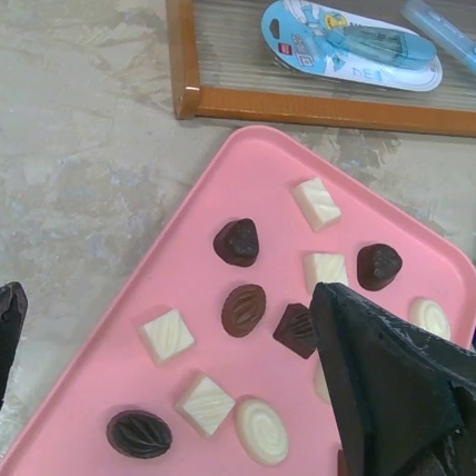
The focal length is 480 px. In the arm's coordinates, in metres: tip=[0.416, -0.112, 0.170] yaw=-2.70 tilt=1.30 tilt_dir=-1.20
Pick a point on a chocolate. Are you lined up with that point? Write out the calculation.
Chocolate: at (243, 309)
Going straight down, the gripper lands at: (129, 368)
Gap right in the picture ≈ 0.067 m
Gap up in the picture ≈ 0.036 m
Picture right, in the arm's axes = (cos(yaw), sin(yaw)) = (cos(-2.70), sin(-2.70)) = (-0.904, -0.427)
Picture up, in the arm's axes = (-sin(yaw), cos(yaw)) = (0.427, -0.904)
Move = gap right × picture right + gap up × picture up = 0.067 × (-0.904, -0.427) + 0.036 × (0.427, -0.904) = (-0.045, -0.061) m
New position = tip + move = (0.416, -0.112) + (-0.045, -0.061) = (0.371, -0.173) m
Length of the move = √((-0.045)² + (-0.061)²) = 0.076 m
Lined up (within 0.02 m)? 0.076 ≥ 0.02, so no
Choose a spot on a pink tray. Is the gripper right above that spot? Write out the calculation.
Pink tray: at (111, 380)
Going straight down, the gripper lands at: (129, 368)
Gap right in the picture ≈ -0.010 m
Gap up in the picture ≈ -0.006 m
Picture right, in the arm's axes = (cos(yaw), sin(yaw)) = (cos(-2.70), sin(-2.70)) = (-0.904, -0.427)
Picture up, in the arm's axes = (-sin(yaw), cos(yaw)) = (0.427, -0.904)
Move = gap right × picture right + gap up × picture up = -0.010 × (-0.904, -0.427) + (-0.006) × (0.427, -0.904) = (0.006, 0.010) m
New position = tip + move = (0.416, -0.112) + (0.006, 0.010) = (0.422, -0.102) m
Length of the move = √(0.006² + 0.010²) = 0.012 m
Lined up (within 0.02 m)? 0.012 < 0.02, so yes
